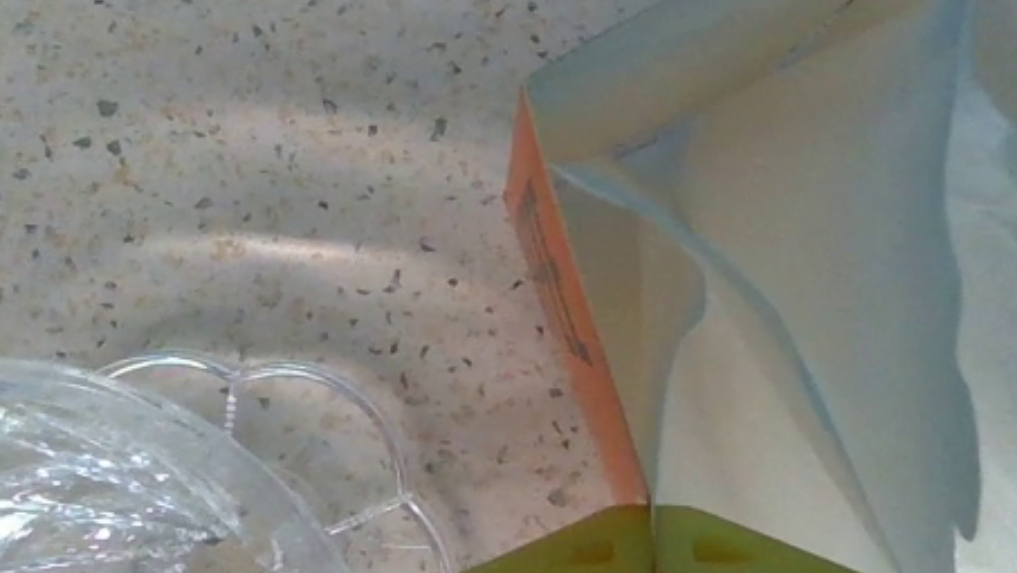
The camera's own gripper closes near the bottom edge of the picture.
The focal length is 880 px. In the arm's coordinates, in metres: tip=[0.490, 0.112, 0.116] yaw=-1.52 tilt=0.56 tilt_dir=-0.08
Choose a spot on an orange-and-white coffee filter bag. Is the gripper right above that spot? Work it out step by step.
Orange-and-white coffee filter bag: at (602, 326)
Spot straight below the gripper: (616, 434)
Gap right in the image ≈ -0.003 m
Gap up in the image ≈ 0.022 m
Image right, in the arm's axes = (cos(yaw), sin(yaw)) = (cos(-1.52), sin(-1.52)) = (0.051, -0.999)
Image up, in the arm's axes = (-sin(yaw), cos(yaw)) = (0.999, 0.051)
Move = gap right × image right + gap up × image up = -0.003 × (0.051, -0.999) + 0.022 × (0.999, 0.051) = (0.022, 0.004) m
New position = tip + move = (0.490, 0.112) + (0.022, 0.004) = (0.512, 0.116) m
Distance to move = √(0.022² + 0.004²) = 0.022 m
Lined up (within 0.02 m)? 0.022 ≥ 0.02, so no
